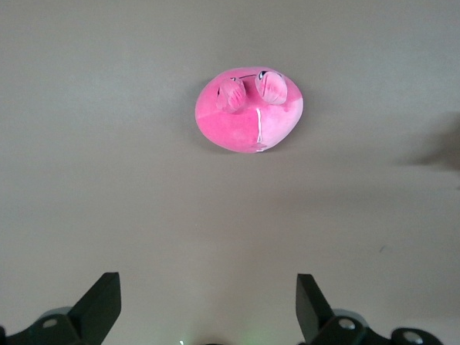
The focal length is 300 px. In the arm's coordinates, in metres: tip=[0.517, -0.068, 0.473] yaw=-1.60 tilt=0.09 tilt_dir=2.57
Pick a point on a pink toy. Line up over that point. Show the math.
Pink toy: at (249, 107)
Going straight down, the gripper lands at: (232, 171)
Gap right in the image ≈ 0.032 m
Gap up in the image ≈ 0.121 m
Image right, in the arm's axes = (cos(yaw), sin(yaw)) = (cos(-1.60), sin(-1.60)) = (-0.029, -1.000)
Image up, in the arm's axes = (-sin(yaw), cos(yaw)) = (1.000, -0.029)
Move = gap right · image right + gap up · image up = 0.032 · (-0.029, -1.000) + 0.121 · (1.000, -0.029) = (0.120, -0.036) m
Goal = tip + move = (0.517, -0.068) + (0.120, -0.036) = (0.637, -0.104) m
Length of the move = √(0.120² + (-0.036)²) = 0.125 m
Lined up already (within 0.02 m)? 0.125 ≥ 0.02, so no
